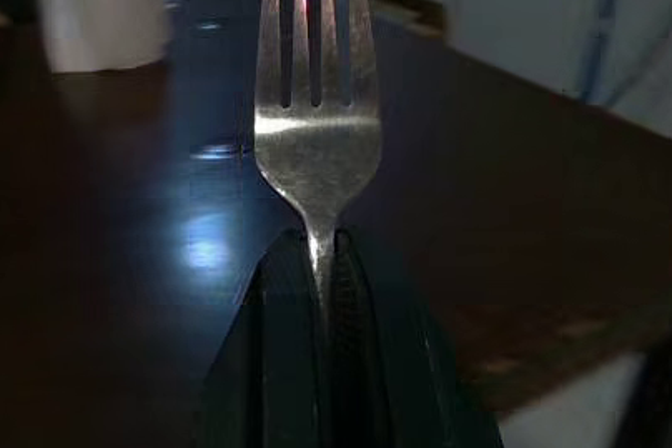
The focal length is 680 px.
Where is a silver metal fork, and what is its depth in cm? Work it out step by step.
Pixel: (315, 142)
Edges: (255, 125), (380, 125)
Span in pixels = 380 - 255 = 125 px
Physical span ≈ 2.3 cm
Distance = focal length · physical span / span in pixels = 680 · 2.3 / 125 = 12.5 cm
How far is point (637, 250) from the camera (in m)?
0.351
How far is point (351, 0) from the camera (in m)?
0.135
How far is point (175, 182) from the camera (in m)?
0.429
